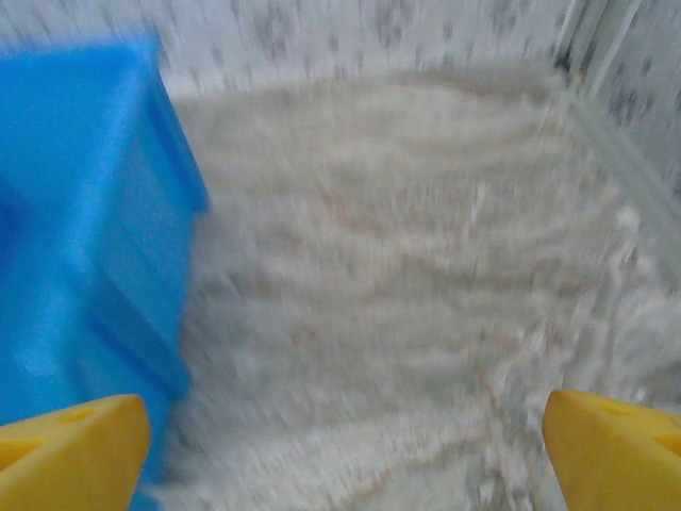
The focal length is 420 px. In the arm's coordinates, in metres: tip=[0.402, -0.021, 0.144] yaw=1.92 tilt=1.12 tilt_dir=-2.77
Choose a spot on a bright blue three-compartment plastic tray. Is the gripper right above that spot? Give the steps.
Bright blue three-compartment plastic tray: pixel (102, 192)
Going straight down, the gripper lands at: (362, 502)
Error right in the image ≈ -0.096 m
Error up in the image ≈ 0.092 m
Image right, in the arm's axes = (cos(yaw), sin(yaw)) = (cos(1.92), sin(1.92)) = (-0.342, 0.940)
Image up, in the arm's axes = (-sin(yaw), cos(yaw)) = (-0.940, -0.342)
Move = error right · image right + error up · image up = -0.096 · (-0.342, 0.940) + 0.092 · (-0.940, -0.342) = (-0.054, -0.122) m
New position = tip + move = (0.402, -0.021) + (-0.054, -0.122) = (0.348, -0.143) m
Distance to move = √((-0.054)² + (-0.122)²) = 0.133 m
Lined up (within 0.02 m)? 0.133 ≥ 0.02, so no
